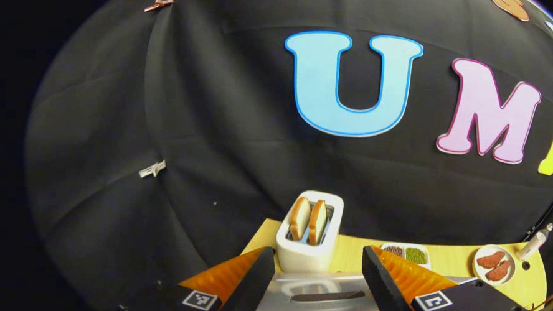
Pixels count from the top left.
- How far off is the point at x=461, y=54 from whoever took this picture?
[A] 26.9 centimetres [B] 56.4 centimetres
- [A] 26.9 centimetres
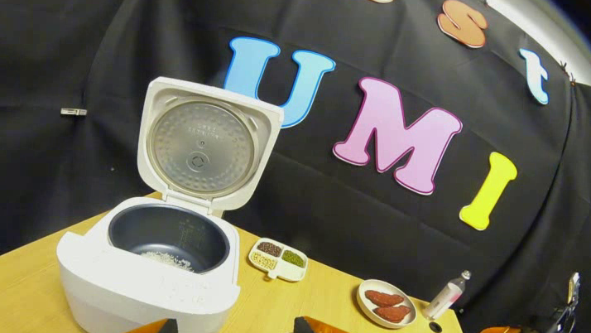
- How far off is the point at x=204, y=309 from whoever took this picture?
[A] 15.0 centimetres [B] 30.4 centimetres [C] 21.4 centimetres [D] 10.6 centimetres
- [C] 21.4 centimetres
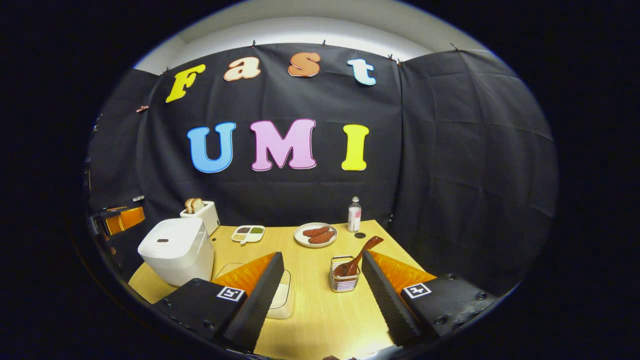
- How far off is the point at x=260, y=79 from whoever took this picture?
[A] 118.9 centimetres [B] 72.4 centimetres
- [B] 72.4 centimetres
